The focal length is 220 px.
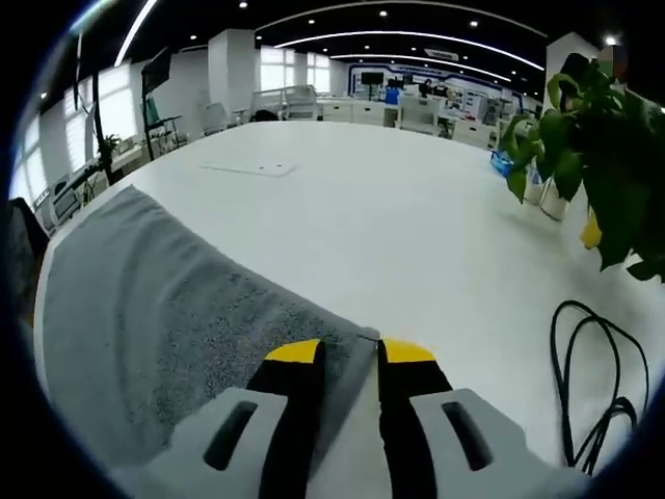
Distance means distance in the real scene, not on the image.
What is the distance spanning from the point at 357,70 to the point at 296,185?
735.2 centimetres

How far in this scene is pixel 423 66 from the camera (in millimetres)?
4513

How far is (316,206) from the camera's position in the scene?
277 millimetres

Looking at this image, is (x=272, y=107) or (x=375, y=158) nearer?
(x=375, y=158)

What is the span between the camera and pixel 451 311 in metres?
0.16

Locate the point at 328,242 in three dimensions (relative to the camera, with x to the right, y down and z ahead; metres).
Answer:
(-0.016, -0.002, 0.221)

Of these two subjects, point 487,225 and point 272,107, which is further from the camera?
point 272,107

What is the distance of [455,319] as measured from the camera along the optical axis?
15.1 cm

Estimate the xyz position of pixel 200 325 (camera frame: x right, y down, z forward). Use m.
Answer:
(-0.114, 0.064, 0.137)

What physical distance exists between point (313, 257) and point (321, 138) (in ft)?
1.60

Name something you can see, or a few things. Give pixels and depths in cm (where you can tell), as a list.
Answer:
- green plant (591, 147)
- towel (136, 300)
- paper sheet (249, 167): 39.2 cm
- coiled cable (591, 386)

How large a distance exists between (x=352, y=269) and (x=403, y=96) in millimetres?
2581

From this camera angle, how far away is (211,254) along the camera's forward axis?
0.657ft

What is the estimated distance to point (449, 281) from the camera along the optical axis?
0.18 meters

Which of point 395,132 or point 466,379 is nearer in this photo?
point 466,379

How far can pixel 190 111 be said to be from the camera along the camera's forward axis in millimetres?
3076

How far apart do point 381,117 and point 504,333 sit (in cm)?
256.1

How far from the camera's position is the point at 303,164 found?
401mm
